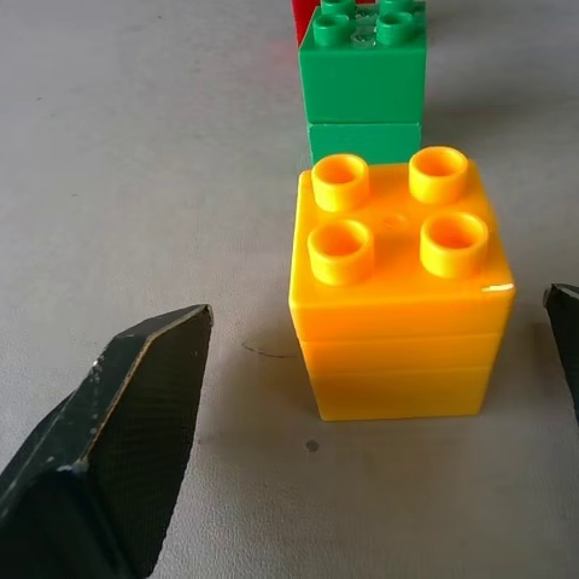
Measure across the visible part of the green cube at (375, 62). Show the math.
Actual span ≈ 3.1 cm
Opposite edges: (299, 63), (425, 62)
Apparent span = √((425 - 299)² + (63 - 62)²) = 126 px
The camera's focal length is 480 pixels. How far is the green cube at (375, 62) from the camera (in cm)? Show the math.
Distance from the camera = focal length × actual span / apparent span = 480 × 3.1 / 126 = 11.8 cm
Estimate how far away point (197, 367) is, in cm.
8.3
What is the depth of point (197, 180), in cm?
14.4
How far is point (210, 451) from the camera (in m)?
0.092
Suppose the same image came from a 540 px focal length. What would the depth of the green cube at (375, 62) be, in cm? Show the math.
Distance from the camera = focal length × actual span / apparent span = 540 × 3.1 / 126 = 13.3 cm
